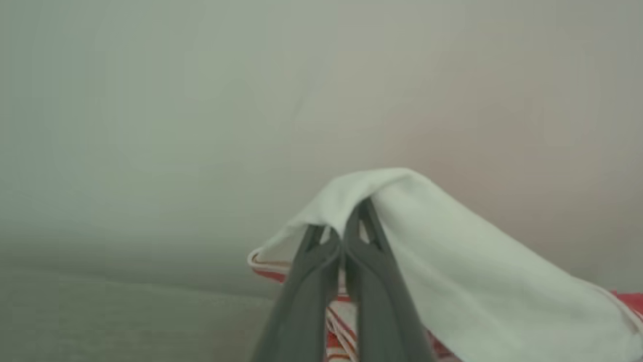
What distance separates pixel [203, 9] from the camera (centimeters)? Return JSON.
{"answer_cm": 22.8}

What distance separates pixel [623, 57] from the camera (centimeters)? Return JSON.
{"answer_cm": 25.6}

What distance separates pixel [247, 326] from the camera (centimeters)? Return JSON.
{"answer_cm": 23.3}

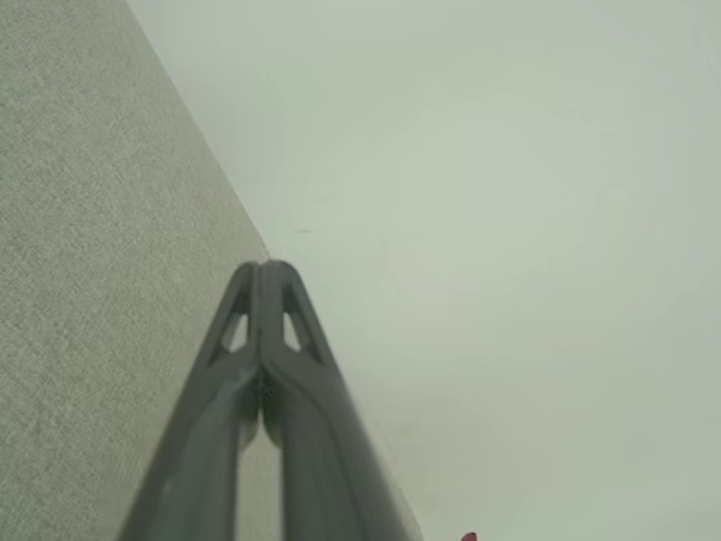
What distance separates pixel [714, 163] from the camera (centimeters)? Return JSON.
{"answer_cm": 64.2}

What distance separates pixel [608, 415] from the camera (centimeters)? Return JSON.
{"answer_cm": 85.0}

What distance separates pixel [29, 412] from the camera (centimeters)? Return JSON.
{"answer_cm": 17.0}

